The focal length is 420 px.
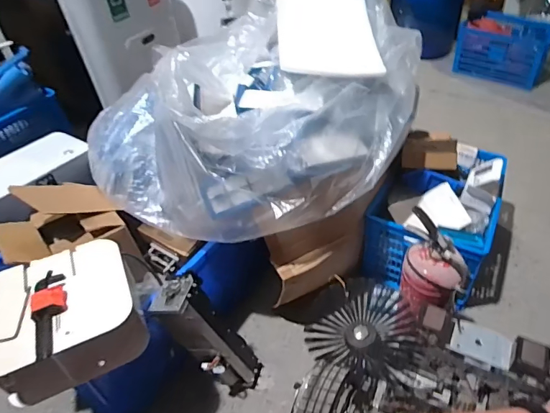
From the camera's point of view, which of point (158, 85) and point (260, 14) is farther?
point (260, 14)

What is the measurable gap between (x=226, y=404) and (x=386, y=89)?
0.887 metres

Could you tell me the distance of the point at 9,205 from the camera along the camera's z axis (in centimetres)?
124.9

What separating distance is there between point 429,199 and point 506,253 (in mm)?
388

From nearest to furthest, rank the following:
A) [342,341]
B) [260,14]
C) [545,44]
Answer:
[342,341]
[260,14]
[545,44]

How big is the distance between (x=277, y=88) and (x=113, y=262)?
558 millimetres

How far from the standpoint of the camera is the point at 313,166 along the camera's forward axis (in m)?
0.940

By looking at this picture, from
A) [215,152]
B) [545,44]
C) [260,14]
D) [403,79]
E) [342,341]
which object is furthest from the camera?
[545,44]

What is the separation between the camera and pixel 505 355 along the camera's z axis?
78.4cm

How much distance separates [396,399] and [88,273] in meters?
0.632

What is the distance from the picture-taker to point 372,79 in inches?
42.65

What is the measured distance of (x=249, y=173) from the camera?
96.8 cm

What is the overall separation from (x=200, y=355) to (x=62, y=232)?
0.455 metres

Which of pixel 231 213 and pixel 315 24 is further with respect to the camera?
pixel 315 24

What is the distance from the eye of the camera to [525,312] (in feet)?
3.671

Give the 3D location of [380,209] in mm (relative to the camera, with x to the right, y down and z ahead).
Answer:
(325, 10, 1231)

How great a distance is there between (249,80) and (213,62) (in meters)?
0.098

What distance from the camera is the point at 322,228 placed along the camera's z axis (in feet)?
3.540

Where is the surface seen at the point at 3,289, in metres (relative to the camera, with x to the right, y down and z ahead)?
(-0.489, 0.154, 0.884)

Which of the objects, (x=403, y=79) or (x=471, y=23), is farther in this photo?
(x=471, y=23)

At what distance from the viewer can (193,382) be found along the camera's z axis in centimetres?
109.4

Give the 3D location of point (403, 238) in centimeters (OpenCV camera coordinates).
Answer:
(36.3, 9.0, 112.2)

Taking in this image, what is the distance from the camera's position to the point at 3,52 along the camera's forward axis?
166.2 cm
